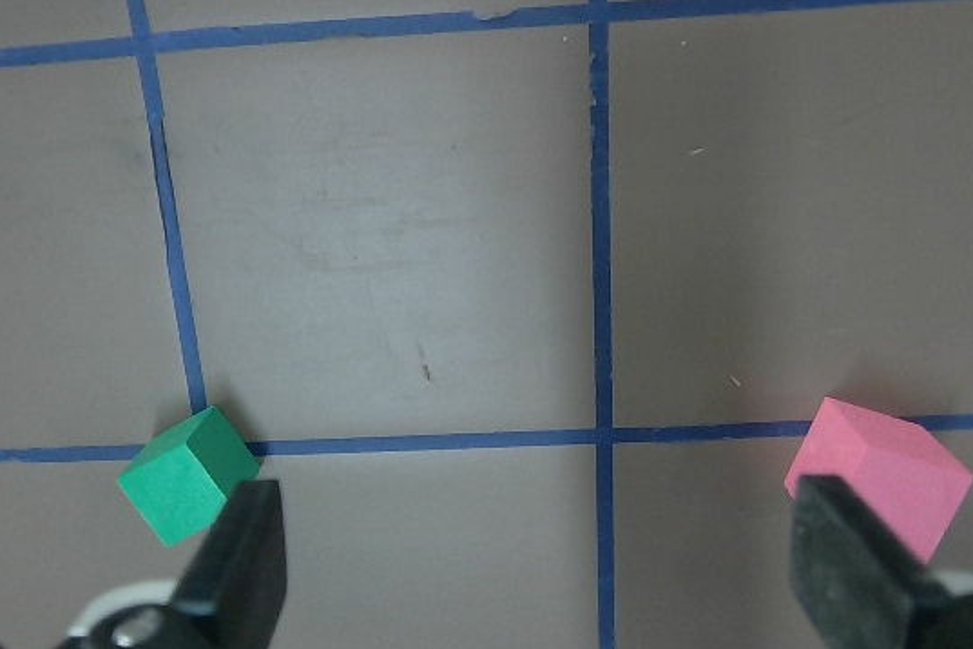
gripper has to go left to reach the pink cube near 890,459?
no
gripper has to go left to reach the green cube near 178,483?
yes
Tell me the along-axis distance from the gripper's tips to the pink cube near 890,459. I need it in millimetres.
around 257 millimetres
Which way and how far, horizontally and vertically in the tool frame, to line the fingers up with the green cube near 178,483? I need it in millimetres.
178 millimetres left and 127 millimetres down
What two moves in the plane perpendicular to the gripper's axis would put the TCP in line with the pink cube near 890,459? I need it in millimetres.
192 millimetres right and 103 millimetres down
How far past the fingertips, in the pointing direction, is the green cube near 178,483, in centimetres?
around 27.4 centimetres
